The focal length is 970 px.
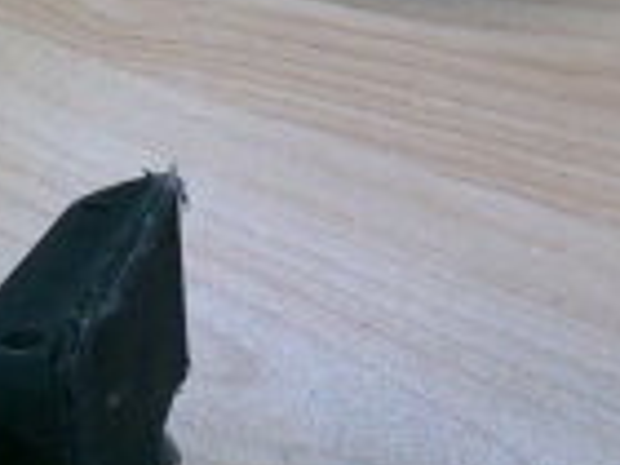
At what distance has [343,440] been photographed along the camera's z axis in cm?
13.8

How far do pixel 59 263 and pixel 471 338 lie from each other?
3.14 inches

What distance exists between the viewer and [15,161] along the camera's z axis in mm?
168

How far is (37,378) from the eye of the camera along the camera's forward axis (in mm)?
70

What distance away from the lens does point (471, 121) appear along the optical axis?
173 mm

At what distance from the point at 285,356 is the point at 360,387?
12mm

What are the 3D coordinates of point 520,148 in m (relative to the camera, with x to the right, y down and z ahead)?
(0.038, -0.015, 0.170)

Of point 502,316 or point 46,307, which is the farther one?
point 502,316

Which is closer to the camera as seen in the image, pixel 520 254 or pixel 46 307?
pixel 46 307

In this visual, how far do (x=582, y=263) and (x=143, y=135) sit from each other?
0.258 feet

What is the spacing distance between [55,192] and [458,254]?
0.068 m

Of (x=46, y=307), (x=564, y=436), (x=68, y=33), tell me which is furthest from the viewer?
(x=68, y=33)

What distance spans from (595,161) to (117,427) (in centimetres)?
11.3

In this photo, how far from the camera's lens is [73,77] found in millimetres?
180

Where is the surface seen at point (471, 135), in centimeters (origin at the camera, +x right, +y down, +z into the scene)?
(2.9, -1.8, 17.2)

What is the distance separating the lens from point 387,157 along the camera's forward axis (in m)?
0.169

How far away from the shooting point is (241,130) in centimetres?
17.2

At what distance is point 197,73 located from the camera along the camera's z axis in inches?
7.13

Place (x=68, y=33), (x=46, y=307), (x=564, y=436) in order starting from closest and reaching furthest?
1. (x=46, y=307)
2. (x=564, y=436)
3. (x=68, y=33)

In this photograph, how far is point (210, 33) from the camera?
18.7cm

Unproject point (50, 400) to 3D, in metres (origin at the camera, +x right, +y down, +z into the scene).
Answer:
(-0.018, 0.012, 0.071)

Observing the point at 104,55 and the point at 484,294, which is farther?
the point at 104,55
